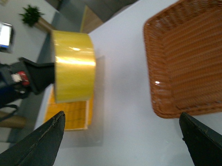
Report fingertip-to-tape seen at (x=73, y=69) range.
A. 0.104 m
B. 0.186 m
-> A
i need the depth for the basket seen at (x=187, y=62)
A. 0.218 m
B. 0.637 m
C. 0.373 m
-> C
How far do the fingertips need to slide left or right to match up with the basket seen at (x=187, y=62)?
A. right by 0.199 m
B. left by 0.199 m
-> A
